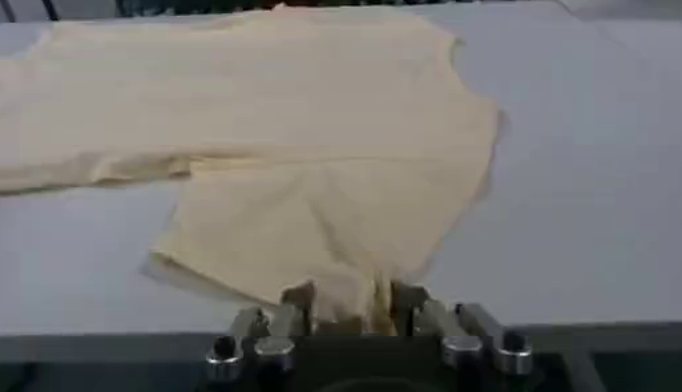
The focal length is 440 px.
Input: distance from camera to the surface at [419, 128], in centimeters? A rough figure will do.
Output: 38 centimeters
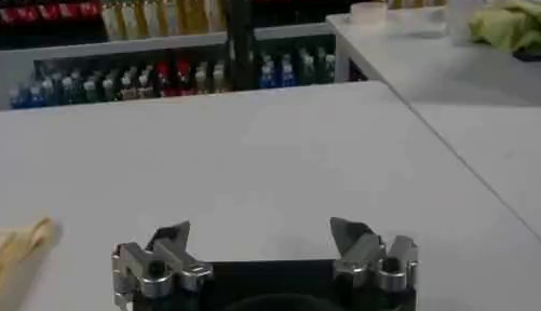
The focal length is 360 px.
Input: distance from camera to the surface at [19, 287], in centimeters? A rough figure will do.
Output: 28 centimeters
